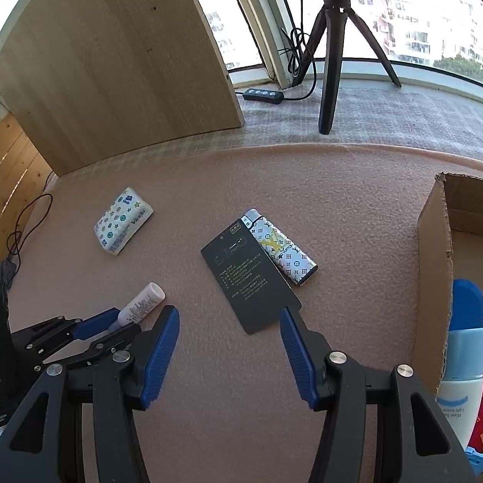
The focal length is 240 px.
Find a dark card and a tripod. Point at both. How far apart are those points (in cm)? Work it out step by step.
Dark card: pixel (247, 279), depth ≈ 19.3 cm
Tripod: pixel (331, 59), depth ≈ 17.9 cm
Difference in the image plane ≈ 25.1 cm
Depth difference = 19.3 − 17.9 = 1.4 cm
Straight-line distance = √(difference in the image plane² + depth difference²) = √(25.1² + 1.4²) = 25.1 cm
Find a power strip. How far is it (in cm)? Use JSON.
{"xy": [262, 95], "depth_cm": 30.4}
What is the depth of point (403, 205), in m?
0.171
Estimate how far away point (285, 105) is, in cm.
28.9
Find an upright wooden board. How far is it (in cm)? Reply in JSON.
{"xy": [111, 71], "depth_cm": 24.7}
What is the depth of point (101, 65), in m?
0.238
